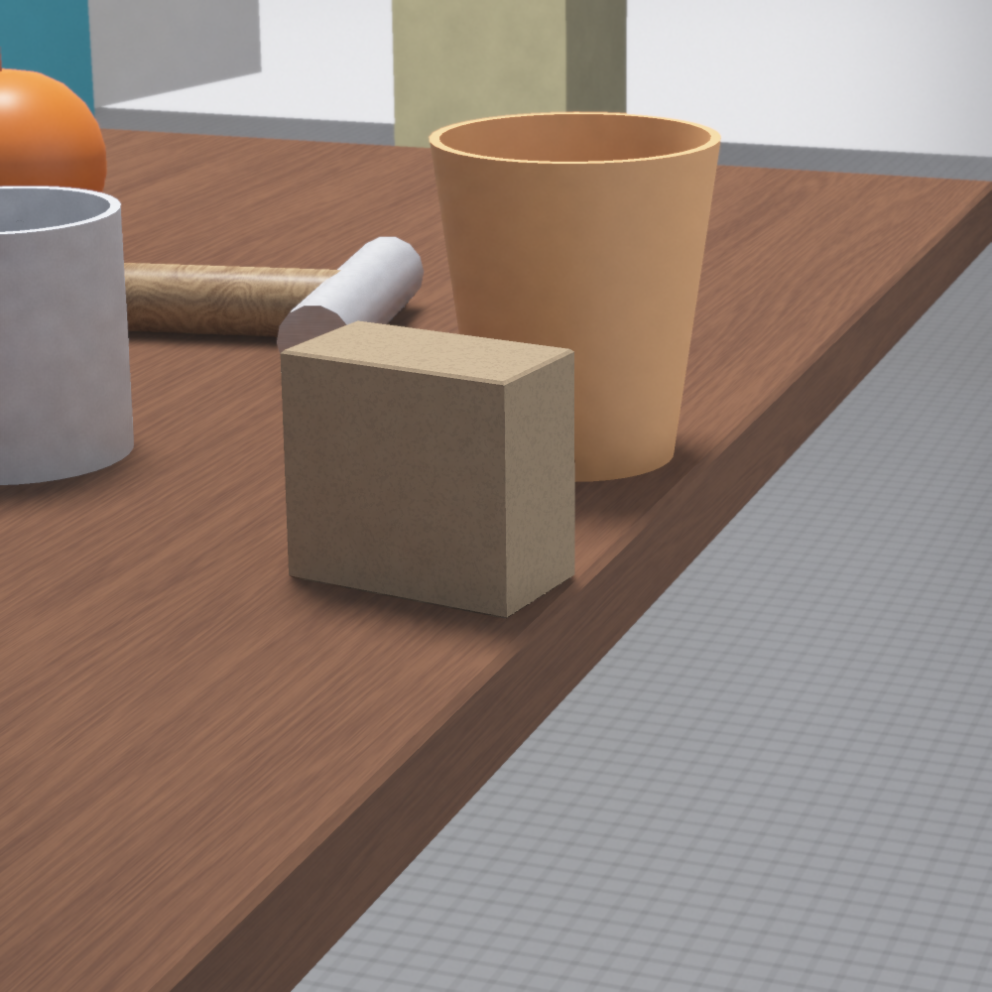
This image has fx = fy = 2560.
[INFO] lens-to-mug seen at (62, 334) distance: 29.9 inches
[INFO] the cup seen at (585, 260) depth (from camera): 28.9 inches
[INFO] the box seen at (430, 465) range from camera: 25.7 inches
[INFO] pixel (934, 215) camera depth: 44.2 inches
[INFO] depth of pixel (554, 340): 29.3 inches
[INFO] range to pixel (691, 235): 29.5 inches
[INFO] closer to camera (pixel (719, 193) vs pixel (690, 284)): pixel (690, 284)
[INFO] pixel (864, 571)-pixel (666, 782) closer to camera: pixel (666, 782)
